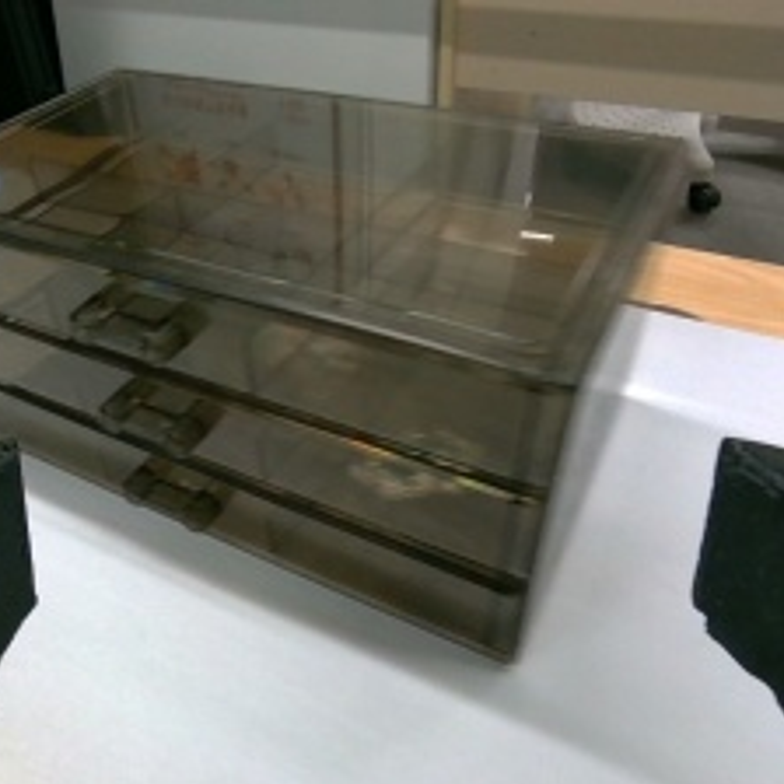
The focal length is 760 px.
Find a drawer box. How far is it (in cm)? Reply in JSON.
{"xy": [257, 330], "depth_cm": 18.5}
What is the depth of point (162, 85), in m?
0.312
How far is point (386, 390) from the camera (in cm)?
17.5
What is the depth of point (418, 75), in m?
1.328
